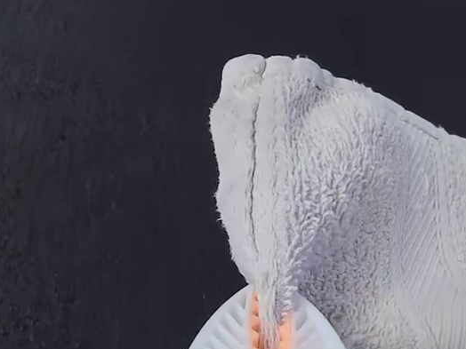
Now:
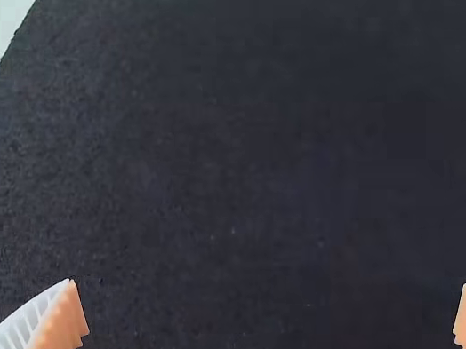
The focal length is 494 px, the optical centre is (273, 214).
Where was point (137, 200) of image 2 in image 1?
[10, 152]
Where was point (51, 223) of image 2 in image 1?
out of view
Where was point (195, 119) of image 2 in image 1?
[75, 48]
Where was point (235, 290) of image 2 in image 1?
[114, 247]
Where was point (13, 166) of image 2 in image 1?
out of view
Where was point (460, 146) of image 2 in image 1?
[404, 42]
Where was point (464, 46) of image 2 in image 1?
out of view
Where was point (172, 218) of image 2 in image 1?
[44, 167]
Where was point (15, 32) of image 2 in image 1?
out of view
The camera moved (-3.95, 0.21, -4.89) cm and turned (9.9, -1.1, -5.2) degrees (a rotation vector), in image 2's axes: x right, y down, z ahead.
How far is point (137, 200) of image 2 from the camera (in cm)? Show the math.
In image 1: (10, 152)
Lens distortion: too large to triangulate
Depth by eye ≈ 23.0 cm
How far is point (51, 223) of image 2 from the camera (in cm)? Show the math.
In image 1: out of view, so can't triangulate
Depth by eye ≈ 21.7 cm
